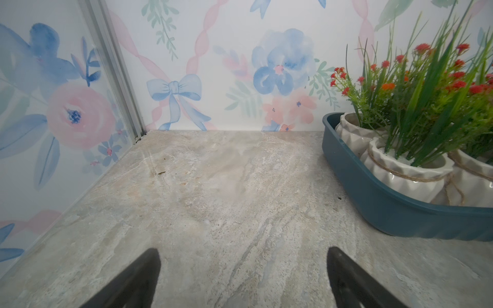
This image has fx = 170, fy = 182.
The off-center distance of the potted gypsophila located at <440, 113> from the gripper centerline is 21 cm right.
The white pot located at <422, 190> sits 24 cm from the gripper's fingertips.
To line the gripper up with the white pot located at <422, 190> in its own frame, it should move 21 cm right and 4 cm down.
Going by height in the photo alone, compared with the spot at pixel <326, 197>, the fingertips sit lower.
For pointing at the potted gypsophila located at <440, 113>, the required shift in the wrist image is up.
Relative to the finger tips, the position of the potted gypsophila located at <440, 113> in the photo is higher.
